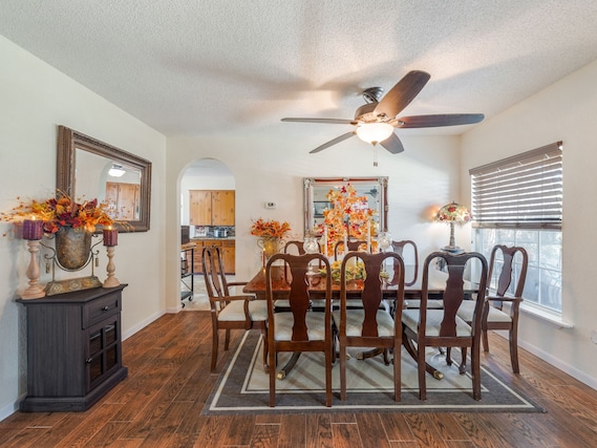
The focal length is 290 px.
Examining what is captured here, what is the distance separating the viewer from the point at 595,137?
6.92 ft

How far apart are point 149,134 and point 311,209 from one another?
7.51 feet

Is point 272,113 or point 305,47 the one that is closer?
point 305,47

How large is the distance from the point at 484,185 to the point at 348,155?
1.75 metres

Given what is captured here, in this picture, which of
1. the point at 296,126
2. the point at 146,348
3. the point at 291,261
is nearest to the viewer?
the point at 291,261

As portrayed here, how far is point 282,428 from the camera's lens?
1.75 metres

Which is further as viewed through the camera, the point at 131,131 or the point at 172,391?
the point at 131,131

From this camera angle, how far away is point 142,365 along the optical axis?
2.56 m

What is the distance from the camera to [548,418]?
5.89 ft

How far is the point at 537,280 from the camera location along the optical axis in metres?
2.77

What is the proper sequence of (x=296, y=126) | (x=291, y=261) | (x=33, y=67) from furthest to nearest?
(x=296, y=126) > (x=33, y=67) > (x=291, y=261)

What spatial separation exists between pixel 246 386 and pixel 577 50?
343 centimetres

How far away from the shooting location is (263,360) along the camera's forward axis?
256 centimetres

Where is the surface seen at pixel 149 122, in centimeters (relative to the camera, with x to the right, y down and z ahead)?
(-179, -122, 347)

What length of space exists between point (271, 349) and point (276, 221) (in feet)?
7.58

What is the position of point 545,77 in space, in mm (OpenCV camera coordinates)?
(2062, -1228, 2350)

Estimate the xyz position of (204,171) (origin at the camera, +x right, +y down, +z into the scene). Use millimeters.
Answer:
(-2118, -1181, 6483)

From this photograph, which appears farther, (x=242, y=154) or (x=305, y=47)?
(x=242, y=154)

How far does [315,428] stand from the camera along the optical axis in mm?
1746

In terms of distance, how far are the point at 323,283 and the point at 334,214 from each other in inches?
24.1

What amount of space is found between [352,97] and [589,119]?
6.08ft

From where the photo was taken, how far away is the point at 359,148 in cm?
404

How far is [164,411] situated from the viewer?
193cm
